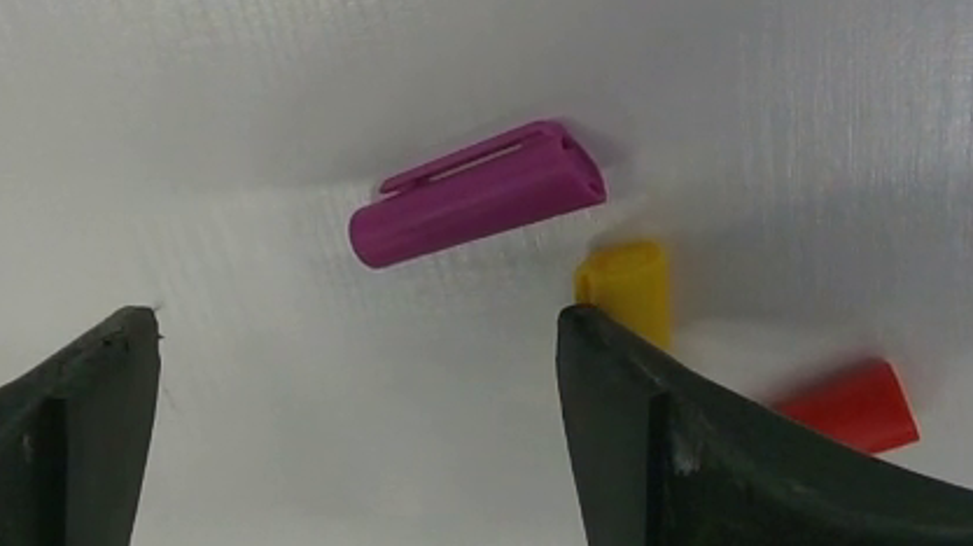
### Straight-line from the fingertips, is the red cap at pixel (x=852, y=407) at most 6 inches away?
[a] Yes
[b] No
a

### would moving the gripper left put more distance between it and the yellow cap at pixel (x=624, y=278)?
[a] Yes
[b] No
a

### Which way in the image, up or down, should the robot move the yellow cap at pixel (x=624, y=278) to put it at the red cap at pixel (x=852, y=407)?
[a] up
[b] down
b

